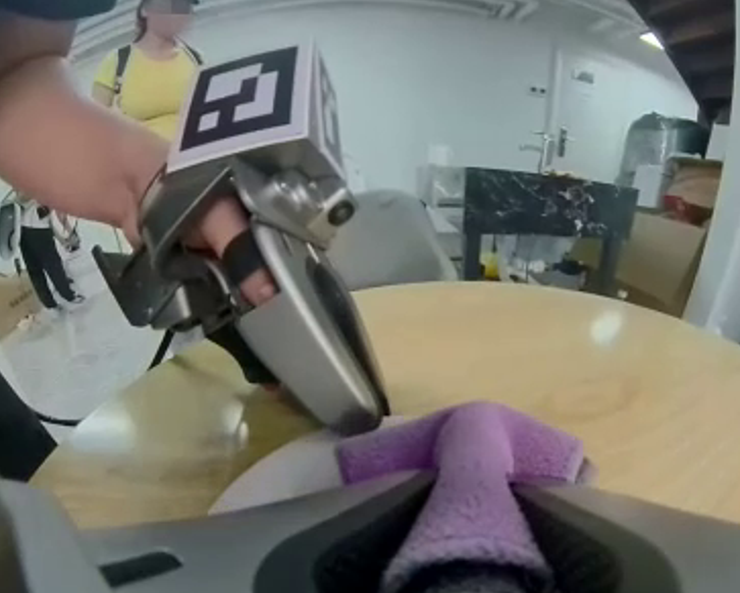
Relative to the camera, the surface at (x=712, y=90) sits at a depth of 111.9 centimeters.
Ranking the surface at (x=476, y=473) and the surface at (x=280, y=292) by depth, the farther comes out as the surface at (x=280, y=292).
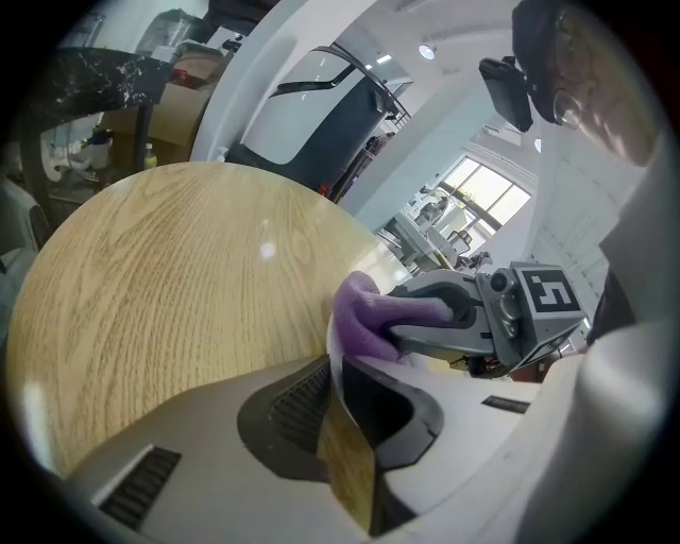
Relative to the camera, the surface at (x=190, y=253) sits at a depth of 8.9 centimeters.
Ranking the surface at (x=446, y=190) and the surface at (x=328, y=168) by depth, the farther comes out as the surface at (x=446, y=190).
